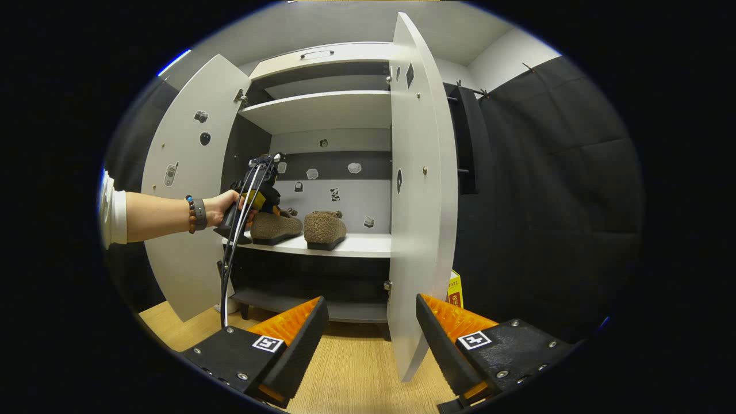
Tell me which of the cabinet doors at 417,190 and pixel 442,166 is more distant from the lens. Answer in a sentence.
The cabinet doors at 417,190 are deeper.
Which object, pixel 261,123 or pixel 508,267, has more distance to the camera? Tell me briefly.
Farther: pixel 508,267
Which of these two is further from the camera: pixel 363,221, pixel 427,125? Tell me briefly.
Pixel 363,221.
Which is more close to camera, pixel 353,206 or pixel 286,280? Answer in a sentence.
It's pixel 286,280.
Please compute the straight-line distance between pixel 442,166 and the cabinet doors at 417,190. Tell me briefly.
approx 2.6 inches
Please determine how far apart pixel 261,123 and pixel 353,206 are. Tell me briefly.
Roughly 19.4 inches.
